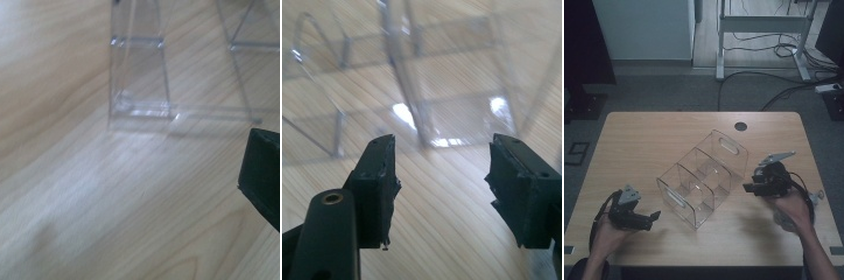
Camera-wise, the point at (41,84) or the point at (278,68), which is closer? Reply in plain English. Looks like the point at (41,84).
which one is more distant the point at (140,83) or the point at (171,173)
Reply in plain English. The point at (140,83).
Length of the straight line joining the organizer near (145,108) and the point at (171,173)? Reply in plain English. I'd say 50 mm.
Depth-wise, which is further back, the point at (165,48) or the point at (110,157)? Reply in plain English. The point at (165,48) sits farther back.
The organizer near (145,108) — depth? Reply in plain English. 179 mm or so.
